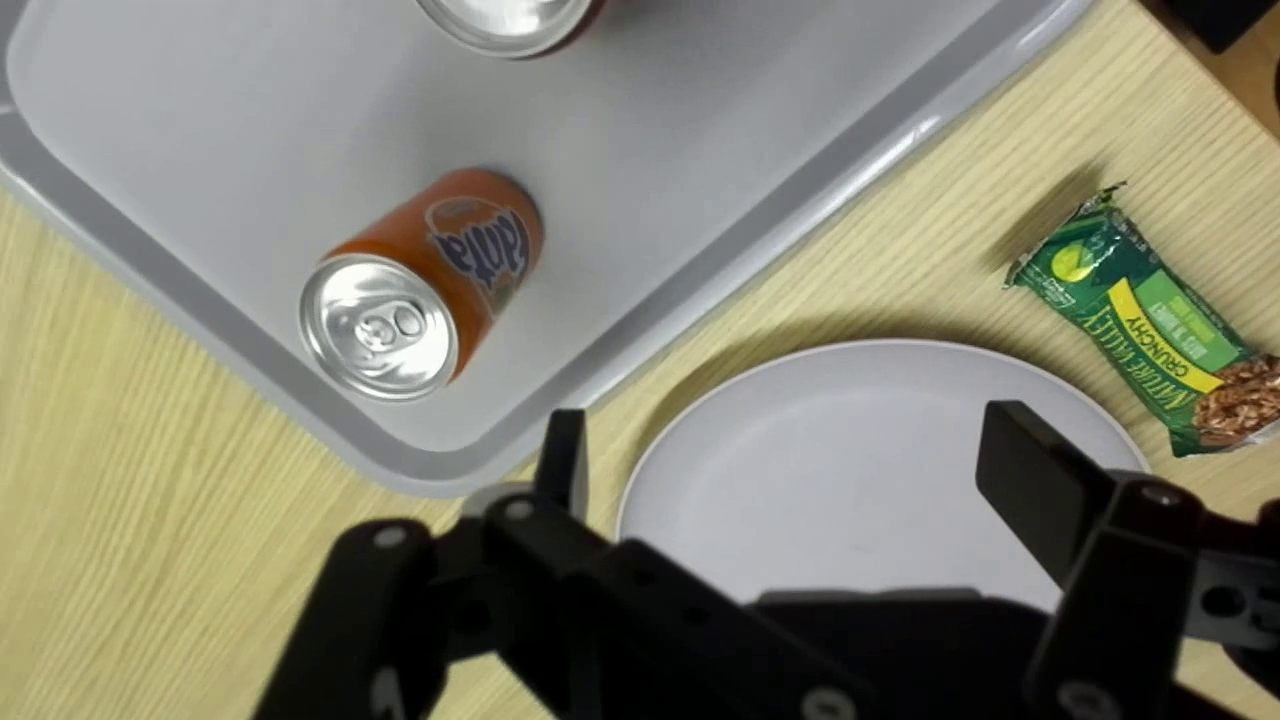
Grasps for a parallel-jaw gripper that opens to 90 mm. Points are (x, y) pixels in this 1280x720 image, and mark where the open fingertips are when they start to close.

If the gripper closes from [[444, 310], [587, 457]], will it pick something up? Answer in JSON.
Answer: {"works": false, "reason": "finger_hits_object"}

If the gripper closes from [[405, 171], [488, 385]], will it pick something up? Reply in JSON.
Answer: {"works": true}

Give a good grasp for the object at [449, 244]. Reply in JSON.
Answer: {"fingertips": [[328, 213], [498, 367]]}

